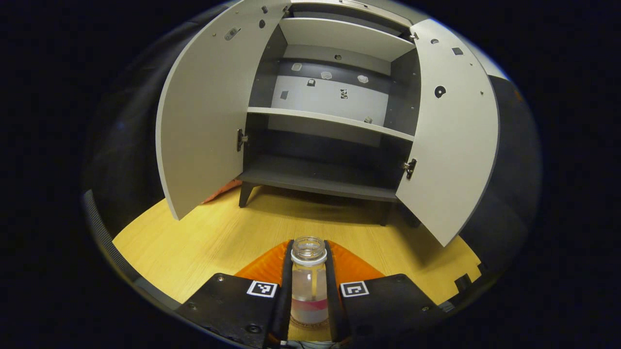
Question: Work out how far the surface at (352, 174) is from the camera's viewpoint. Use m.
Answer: ~0.512 m

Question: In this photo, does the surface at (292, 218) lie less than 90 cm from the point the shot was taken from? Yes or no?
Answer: yes

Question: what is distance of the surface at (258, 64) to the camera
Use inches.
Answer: ~12.3 in

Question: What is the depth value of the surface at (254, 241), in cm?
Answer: ~33.5 cm

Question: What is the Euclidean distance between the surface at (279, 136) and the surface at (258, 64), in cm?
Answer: ~33.1 cm

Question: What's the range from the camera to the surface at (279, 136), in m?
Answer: ~0.589 m

